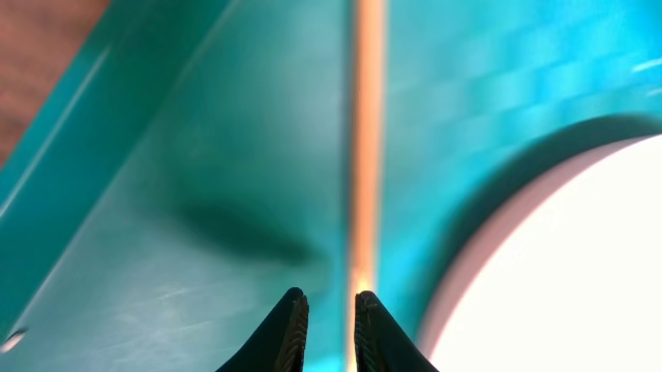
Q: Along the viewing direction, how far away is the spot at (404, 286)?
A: 11.9 centimetres
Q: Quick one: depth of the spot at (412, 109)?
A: 10.0 centimetres
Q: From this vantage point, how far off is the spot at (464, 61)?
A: 10.0 centimetres
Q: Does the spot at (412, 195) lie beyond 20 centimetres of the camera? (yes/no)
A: No
